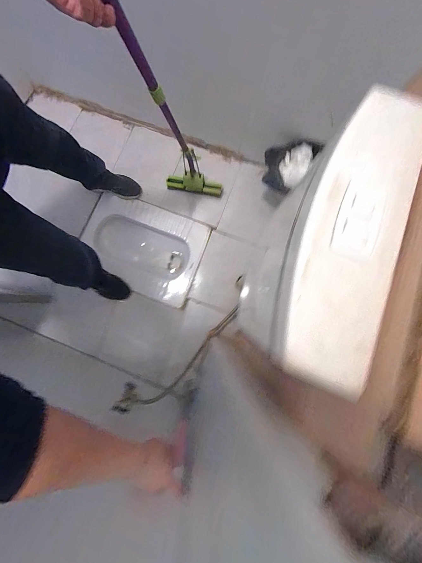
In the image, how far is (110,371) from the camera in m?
1.060

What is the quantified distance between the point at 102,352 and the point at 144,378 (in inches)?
8.14

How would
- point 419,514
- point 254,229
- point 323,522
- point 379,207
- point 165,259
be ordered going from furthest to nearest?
point 165,259 > point 254,229 > point 323,522 > point 379,207 > point 419,514

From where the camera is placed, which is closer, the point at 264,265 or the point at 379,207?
the point at 379,207

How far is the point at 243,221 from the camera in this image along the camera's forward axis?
115.5cm

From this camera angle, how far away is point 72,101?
1138 millimetres

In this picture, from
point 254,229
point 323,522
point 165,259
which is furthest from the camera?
point 165,259

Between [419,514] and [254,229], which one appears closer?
[419,514]

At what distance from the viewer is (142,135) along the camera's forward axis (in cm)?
116.3

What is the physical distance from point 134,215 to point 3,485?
3.355 ft

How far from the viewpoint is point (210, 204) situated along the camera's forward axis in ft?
3.836

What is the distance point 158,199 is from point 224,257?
0.420 m

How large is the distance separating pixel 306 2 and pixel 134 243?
105.5 cm

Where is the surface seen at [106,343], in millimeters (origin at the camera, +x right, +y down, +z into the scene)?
(-452, 248, 1099)

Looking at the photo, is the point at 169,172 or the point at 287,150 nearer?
the point at 287,150

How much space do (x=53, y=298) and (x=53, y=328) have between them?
125 millimetres

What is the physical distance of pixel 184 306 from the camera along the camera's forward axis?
114.7 cm

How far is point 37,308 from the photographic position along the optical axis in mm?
1001

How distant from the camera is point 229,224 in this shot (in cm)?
115.7

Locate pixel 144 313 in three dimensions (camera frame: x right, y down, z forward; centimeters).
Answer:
(-30.3, 12.8, 114.1)

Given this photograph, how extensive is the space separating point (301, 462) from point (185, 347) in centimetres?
51.2

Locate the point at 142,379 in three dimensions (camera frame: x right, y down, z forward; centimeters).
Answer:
(-28.9, 38.5, 108.4)

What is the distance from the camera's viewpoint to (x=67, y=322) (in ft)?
3.510
